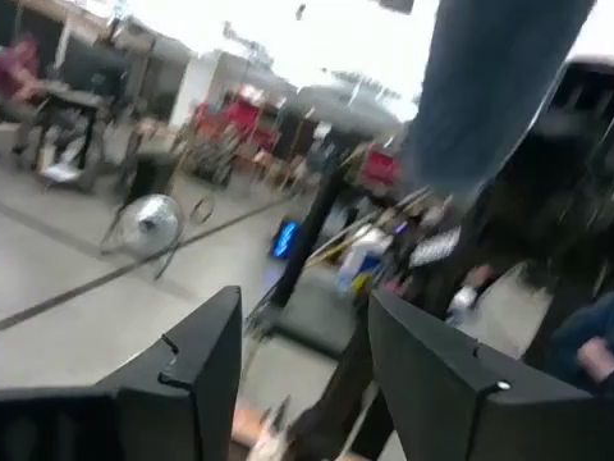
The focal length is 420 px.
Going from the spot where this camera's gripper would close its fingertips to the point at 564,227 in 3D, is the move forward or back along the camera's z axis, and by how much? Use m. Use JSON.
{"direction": "forward", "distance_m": 0.135}

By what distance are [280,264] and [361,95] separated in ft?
7.635

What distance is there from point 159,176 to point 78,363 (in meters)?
2.219

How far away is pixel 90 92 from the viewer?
3.427 metres

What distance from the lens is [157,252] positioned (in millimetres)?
2873

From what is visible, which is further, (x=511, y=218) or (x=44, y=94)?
(x=44, y=94)

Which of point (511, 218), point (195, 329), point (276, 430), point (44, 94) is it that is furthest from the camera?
point (44, 94)

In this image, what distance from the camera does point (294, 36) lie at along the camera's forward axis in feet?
15.500

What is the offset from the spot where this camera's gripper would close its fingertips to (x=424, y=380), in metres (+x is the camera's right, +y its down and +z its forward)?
(0.020, 0.008, -0.032)

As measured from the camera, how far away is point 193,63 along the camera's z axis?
15.340 feet

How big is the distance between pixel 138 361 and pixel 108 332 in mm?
2248

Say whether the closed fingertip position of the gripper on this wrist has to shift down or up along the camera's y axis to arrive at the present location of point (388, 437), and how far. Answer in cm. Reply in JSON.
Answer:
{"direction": "down", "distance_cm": 45.2}

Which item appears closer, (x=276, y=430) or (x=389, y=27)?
(x=276, y=430)

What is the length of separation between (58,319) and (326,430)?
1801 mm

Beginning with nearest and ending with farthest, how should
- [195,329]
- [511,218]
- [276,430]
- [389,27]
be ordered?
1. [195,329]
2. [511,218]
3. [276,430]
4. [389,27]

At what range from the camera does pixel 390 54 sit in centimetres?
473.8

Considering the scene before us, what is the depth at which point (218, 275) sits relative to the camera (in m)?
3.156

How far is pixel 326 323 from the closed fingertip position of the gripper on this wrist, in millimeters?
971

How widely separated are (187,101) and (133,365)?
202.26 inches

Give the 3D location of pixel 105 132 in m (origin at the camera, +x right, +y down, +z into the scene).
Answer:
(-1.941, -0.943, 3.838)

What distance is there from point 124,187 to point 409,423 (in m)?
4.031

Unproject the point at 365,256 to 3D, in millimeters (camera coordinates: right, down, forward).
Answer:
(172, 79, 1270)

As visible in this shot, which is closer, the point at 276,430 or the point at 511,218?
the point at 511,218

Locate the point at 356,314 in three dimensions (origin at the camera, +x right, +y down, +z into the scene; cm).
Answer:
(13.6, 23.6, 118.0)

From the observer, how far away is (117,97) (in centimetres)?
346.7

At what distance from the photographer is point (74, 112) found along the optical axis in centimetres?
347.1

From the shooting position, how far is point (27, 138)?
3291mm
